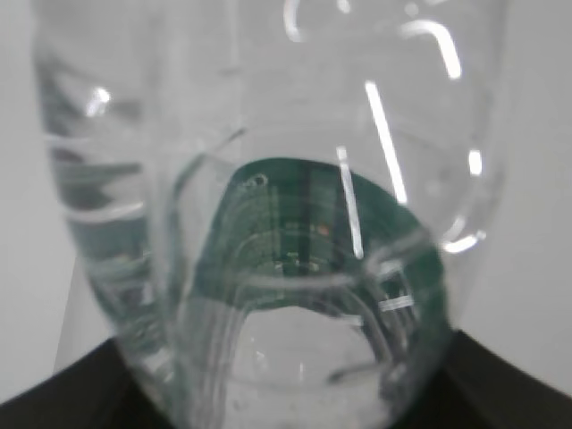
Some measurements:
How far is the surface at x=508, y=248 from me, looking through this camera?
251 mm

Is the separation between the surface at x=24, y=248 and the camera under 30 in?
yes

